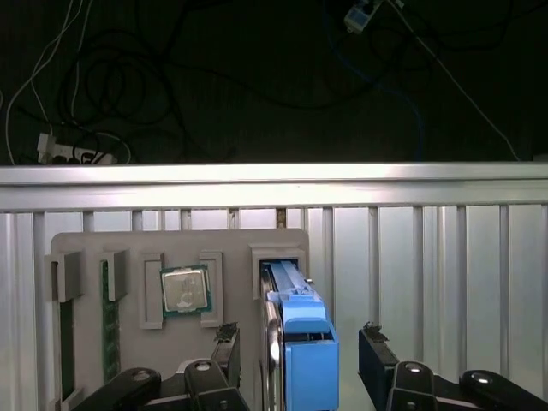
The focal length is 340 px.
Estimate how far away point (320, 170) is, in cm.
28.6
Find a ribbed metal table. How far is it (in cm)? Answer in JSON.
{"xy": [428, 282], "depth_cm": 29.4}
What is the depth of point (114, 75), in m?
1.063
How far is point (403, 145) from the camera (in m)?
1.129
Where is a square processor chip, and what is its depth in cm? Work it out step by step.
Position in the image: (184, 289)
Edges: (162, 291), (210, 287)
Size in pixels = √((210 - 162)² + (291 - 287)²) = 48 px
True size ≈ 3.7 cm
Distance = focal length · true size / size in pixels = 340 · 3.7 / 48 = 26.2 cm
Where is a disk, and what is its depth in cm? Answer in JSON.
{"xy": [304, 343], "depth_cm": 12.8}
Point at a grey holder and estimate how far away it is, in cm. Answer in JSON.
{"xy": [85, 245], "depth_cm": 26.5}
